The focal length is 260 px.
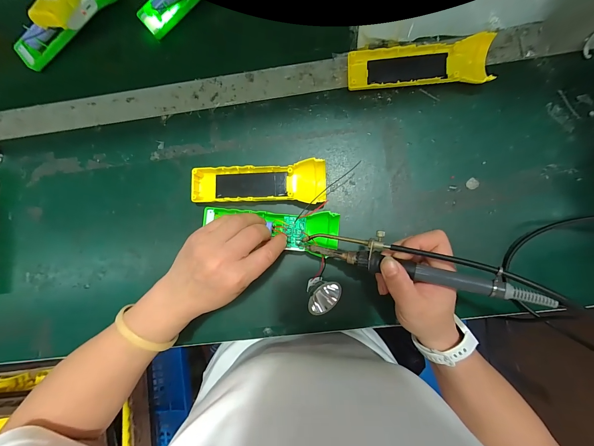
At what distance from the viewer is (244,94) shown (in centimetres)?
34.2

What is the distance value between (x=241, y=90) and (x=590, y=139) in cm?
42.5

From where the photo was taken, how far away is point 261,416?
18.8 centimetres

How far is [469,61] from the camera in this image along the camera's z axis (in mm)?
314

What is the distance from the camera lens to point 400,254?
0.803ft

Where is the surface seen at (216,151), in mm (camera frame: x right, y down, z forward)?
(-105, -94, 342)

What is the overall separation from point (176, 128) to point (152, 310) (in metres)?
0.230

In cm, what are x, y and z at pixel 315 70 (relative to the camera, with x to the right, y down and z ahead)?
(2.3, -19.5, 33.6)

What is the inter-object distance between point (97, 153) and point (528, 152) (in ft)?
1.787

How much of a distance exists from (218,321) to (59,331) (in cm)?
21.6

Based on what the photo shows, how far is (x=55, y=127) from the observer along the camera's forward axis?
35.5 cm

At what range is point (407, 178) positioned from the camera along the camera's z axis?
1.054 feet

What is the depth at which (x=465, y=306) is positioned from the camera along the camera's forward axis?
13.73 inches

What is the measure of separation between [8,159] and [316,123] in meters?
0.425

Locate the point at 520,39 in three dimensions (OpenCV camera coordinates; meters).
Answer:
(0.270, -0.222, 0.318)

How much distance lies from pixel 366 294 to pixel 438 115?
23.9 cm

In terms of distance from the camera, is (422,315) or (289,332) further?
(289,332)

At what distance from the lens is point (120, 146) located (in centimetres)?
35.0

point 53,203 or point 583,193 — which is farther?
point 53,203

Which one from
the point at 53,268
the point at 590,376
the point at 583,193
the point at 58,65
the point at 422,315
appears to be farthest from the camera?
the point at 590,376

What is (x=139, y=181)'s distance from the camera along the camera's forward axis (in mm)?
347

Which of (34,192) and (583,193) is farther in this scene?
(34,192)

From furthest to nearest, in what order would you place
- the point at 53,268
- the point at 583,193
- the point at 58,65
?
the point at 58,65
the point at 53,268
the point at 583,193
